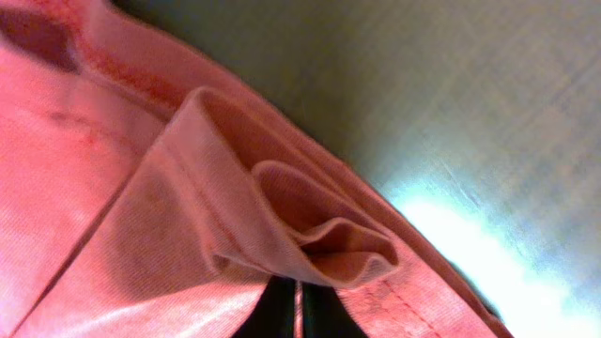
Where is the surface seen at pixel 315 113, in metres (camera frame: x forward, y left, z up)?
(0.083, -0.005, 0.015)

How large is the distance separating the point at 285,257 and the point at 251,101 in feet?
0.143

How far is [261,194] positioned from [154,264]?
0.141 ft

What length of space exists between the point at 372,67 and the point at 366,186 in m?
0.033

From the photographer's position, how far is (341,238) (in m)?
0.089

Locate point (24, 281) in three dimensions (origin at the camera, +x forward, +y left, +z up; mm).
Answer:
(105, 95, -39)

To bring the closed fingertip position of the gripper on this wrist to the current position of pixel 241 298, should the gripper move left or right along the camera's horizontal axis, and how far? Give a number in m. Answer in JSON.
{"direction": "left", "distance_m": 0.018}

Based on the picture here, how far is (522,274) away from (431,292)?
0.094 ft

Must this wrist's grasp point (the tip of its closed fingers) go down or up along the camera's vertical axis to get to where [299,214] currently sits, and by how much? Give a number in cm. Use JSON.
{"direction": "up", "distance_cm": 2.1}

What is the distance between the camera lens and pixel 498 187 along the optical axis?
8.6 centimetres

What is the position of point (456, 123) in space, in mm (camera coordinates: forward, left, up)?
(81, -43, 12)

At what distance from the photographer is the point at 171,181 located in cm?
8.9

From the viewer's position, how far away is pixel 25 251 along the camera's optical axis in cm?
10.2

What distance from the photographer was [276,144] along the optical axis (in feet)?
0.281

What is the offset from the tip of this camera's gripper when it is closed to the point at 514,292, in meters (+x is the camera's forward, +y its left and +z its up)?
(0.001, -0.069, -0.005)

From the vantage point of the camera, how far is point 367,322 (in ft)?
0.328

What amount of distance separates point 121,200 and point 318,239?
61mm

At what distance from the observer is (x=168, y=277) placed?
9.6 cm

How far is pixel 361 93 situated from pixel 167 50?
5.2cm

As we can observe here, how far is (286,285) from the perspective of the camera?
72 millimetres

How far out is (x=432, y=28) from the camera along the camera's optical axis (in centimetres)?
7.5

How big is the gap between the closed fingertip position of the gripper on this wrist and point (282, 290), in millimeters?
26
